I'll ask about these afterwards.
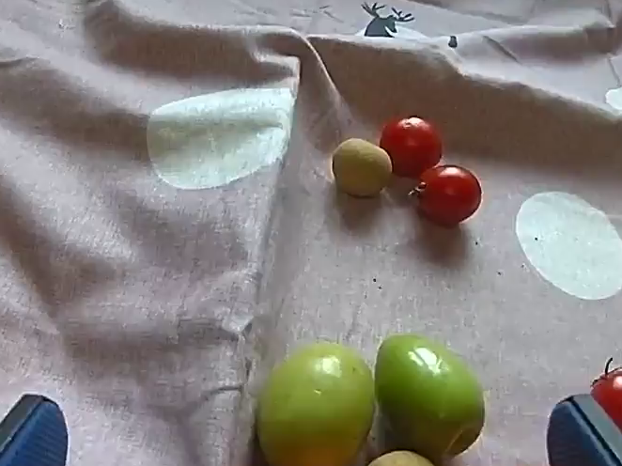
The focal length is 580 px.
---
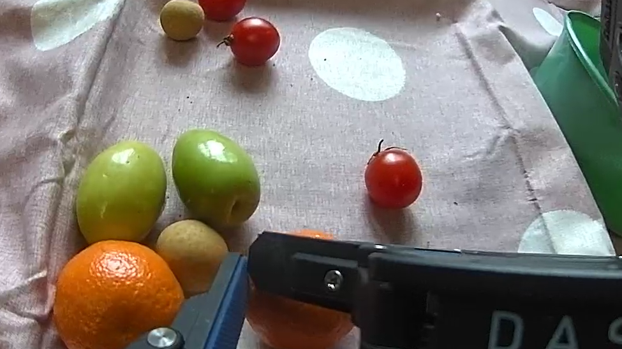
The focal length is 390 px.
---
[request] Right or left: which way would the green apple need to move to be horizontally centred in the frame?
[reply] Right
